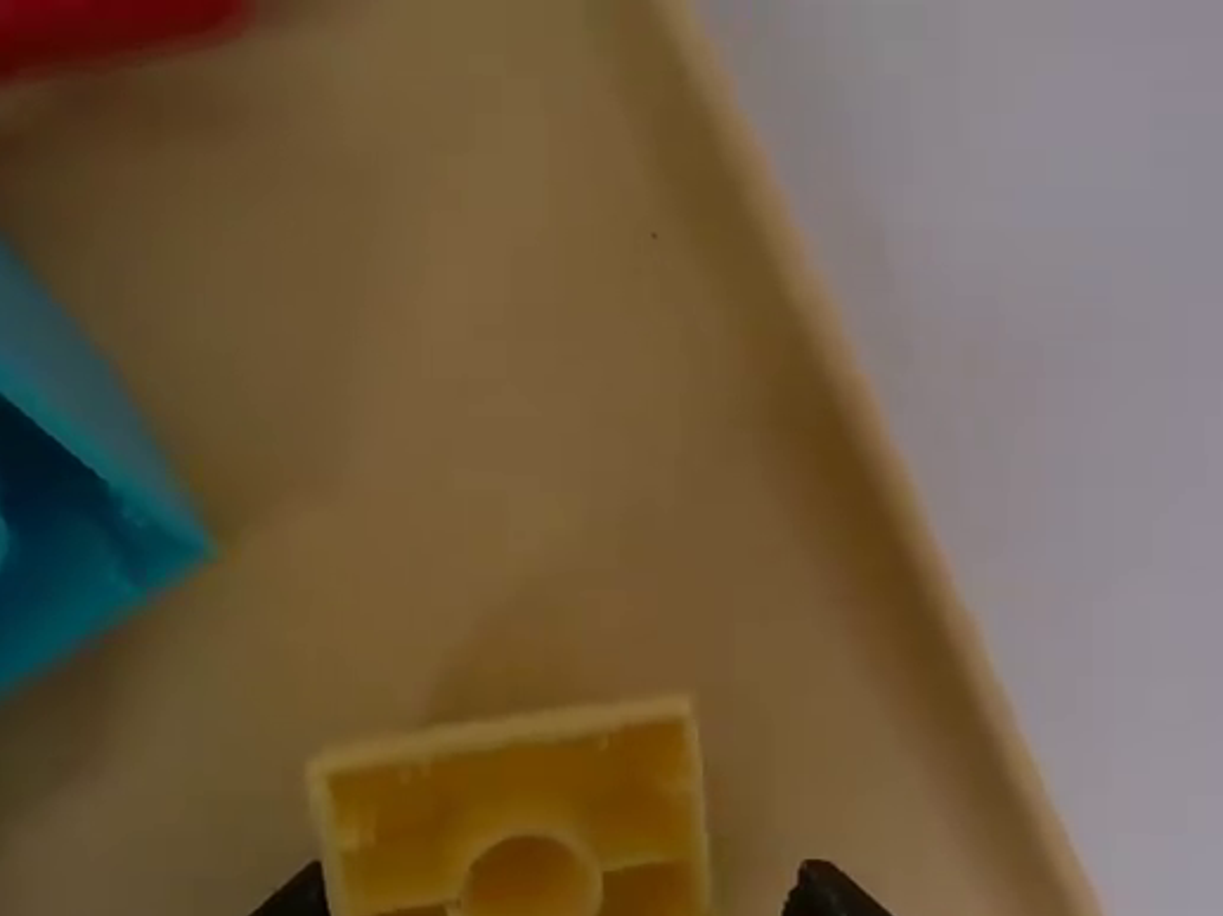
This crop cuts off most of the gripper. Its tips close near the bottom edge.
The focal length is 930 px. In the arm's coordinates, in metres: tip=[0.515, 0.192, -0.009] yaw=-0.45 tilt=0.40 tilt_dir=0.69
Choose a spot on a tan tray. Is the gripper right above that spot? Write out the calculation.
Tan tray: at (900, 498)
Going straight down, the gripper lands at: (569, 912)
Error right in the picture: about 0.036 m
Error up in the picture: about 0.042 m
Picture right, in the arm's axes = (cos(yaw), sin(yaw)) = (cos(-0.45), sin(-0.45)) = (0.900, -0.435)
Picture up, in the arm's axes = (-sin(yaw), cos(yaw)) = (0.435, 0.900)
Move = error right * picture right + error up * picture up = 0.036 * (0.900, -0.435) + 0.042 * (0.435, 0.900) = (0.051, 0.022) m
Goal = tip + move = (0.515, 0.192) + (0.051, 0.022) = (0.566, 0.214) m
Length of the move = sqrt(0.051^2 + 0.022^2) = 0.056 m
Lined up (within 0.02 m)? 0.056 >= 0.02, so no
